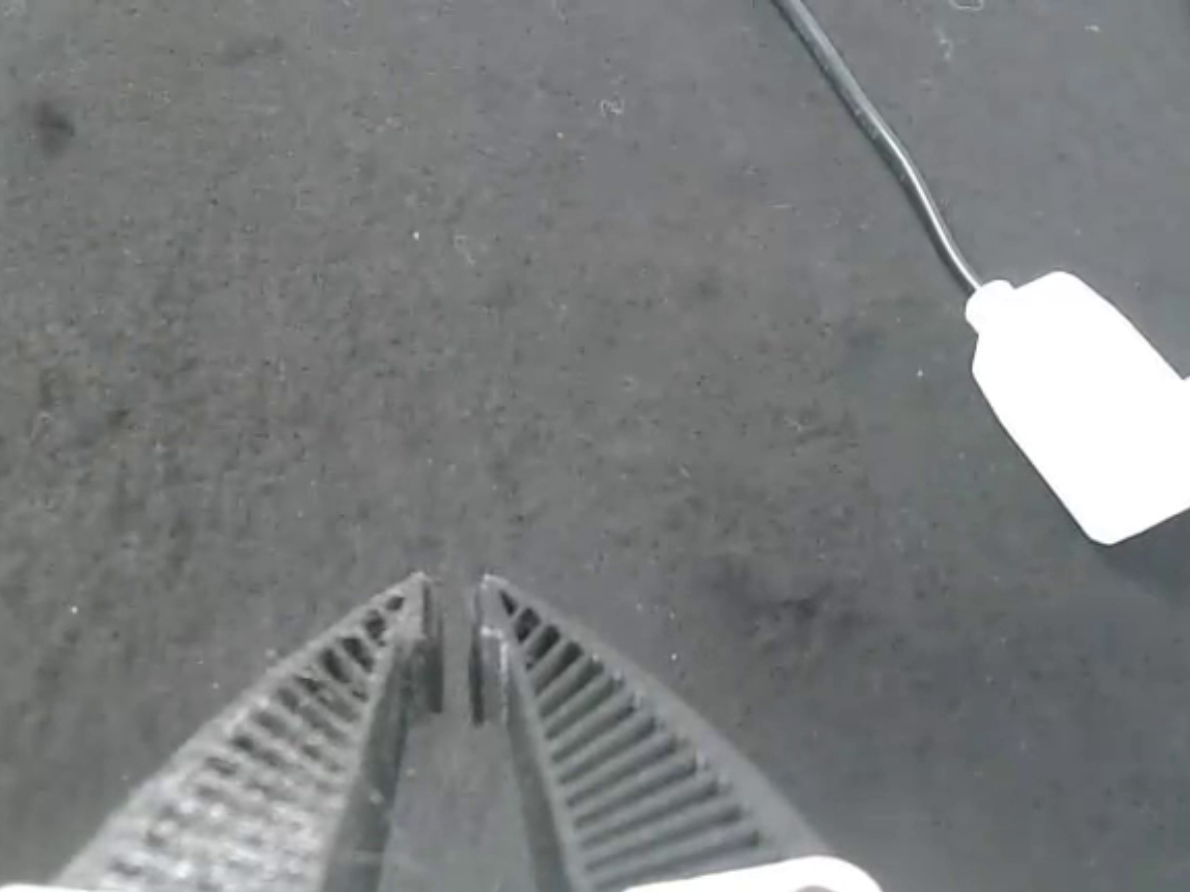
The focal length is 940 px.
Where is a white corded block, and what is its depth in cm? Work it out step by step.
Position in the image: (1091, 405)
Opposite edges: (1021, 447), (1152, 346)
Apparent span = sqrt((1152 - 1021)^2 + (447 - 346)^2) = 165 px
Actual span: about 3.2 cm
Distance from the camera = focal length * actual span / apparent span = 940 * 3.2 / 165 = 18.2 cm
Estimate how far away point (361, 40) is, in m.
0.26
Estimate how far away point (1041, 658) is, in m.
0.19
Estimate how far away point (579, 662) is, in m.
0.11
